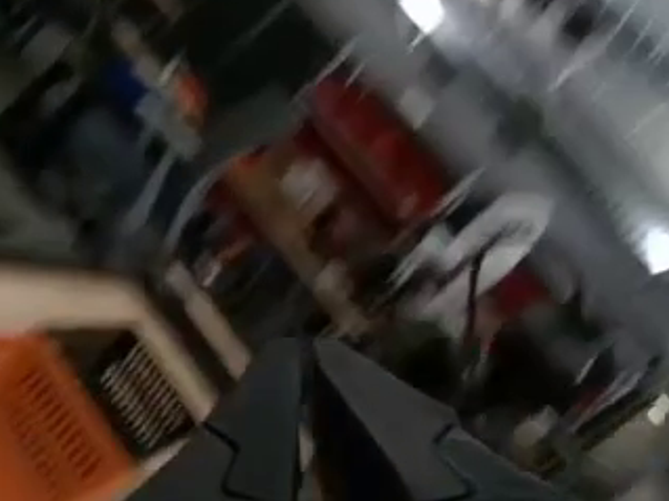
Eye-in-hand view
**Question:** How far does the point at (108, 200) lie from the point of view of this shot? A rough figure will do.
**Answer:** 247 cm

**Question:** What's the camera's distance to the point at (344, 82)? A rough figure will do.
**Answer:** 333 cm

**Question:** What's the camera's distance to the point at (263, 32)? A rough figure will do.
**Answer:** 329 cm

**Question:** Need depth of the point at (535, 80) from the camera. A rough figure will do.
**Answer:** 338 cm

